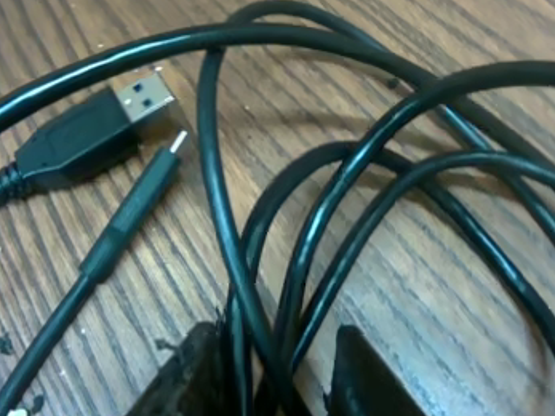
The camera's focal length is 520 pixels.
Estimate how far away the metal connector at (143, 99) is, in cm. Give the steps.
Real size: about 1.2 cm
Edge pixels: (124, 109), (167, 88)
Apparent size = sqrt((167 - 124)^2 + (109 - 88)^2) = 48 px
Distance from the camera = focal length * real size / apparent size = 520 * 1.2 / 48 = 13.0 cm
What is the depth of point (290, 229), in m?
0.13
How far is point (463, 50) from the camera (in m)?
0.17
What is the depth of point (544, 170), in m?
0.13
